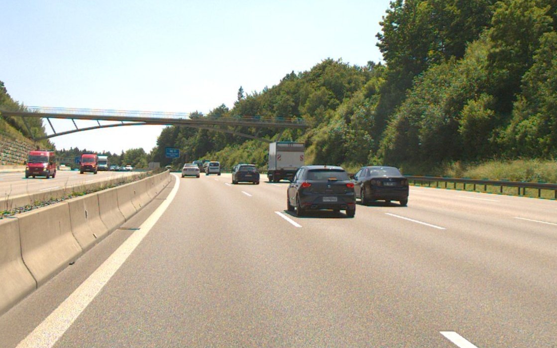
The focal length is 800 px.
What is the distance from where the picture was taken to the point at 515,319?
8.24m

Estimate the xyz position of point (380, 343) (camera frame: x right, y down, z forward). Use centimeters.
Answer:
(86, 138, 696)

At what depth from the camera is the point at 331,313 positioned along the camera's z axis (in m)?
8.20

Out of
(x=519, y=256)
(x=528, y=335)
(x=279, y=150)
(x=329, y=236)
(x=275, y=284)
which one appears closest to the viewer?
(x=528, y=335)

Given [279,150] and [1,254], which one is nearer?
[1,254]

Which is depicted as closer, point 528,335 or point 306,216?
point 528,335

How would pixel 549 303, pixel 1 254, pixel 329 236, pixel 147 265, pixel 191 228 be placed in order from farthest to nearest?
1. pixel 191 228
2. pixel 329 236
3. pixel 147 265
4. pixel 549 303
5. pixel 1 254

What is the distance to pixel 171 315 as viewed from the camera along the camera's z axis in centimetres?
801

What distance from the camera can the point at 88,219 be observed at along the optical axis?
14576 mm

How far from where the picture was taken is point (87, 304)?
8545 millimetres

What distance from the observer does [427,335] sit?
7.38m

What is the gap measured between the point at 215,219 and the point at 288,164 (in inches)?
1694

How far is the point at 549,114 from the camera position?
5702 cm

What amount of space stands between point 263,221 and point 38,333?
46.3 feet

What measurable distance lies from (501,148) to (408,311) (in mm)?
58865

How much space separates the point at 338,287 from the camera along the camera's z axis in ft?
33.0

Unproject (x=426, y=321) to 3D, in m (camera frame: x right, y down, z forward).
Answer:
(1.44, 1.38, 7.98)

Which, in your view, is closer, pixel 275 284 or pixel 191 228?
pixel 275 284

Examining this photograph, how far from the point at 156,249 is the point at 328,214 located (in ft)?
36.9

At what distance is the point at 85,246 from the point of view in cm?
1303

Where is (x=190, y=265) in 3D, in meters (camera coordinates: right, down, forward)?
(-1.33, 1.31, 12.03)

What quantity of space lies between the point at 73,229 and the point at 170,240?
3.09 metres

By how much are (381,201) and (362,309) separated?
21.7m
